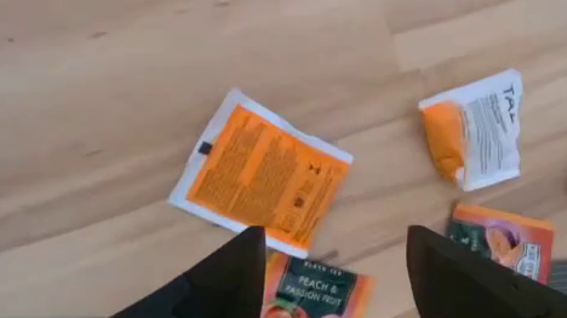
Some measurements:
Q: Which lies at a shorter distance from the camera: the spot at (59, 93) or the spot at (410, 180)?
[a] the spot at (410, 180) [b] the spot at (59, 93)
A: [b] the spot at (59, 93)
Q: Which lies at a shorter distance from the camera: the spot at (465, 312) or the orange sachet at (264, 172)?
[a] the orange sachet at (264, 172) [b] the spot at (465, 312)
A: [b] the spot at (465, 312)
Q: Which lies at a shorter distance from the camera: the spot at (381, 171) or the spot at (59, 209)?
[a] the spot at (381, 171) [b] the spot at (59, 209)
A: [b] the spot at (59, 209)
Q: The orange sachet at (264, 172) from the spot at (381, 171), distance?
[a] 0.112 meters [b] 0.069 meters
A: [b] 0.069 meters
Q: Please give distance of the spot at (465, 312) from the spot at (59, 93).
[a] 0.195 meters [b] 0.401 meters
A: [a] 0.195 meters
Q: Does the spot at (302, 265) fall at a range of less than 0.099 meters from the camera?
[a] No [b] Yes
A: [a] No
